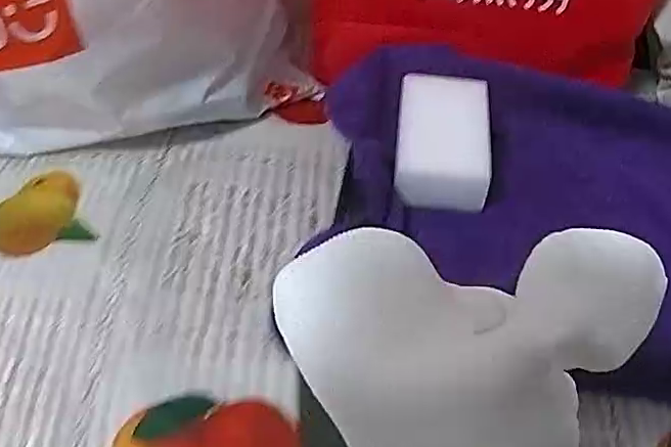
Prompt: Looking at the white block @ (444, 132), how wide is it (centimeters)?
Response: 5.1

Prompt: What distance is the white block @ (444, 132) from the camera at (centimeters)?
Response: 33.5

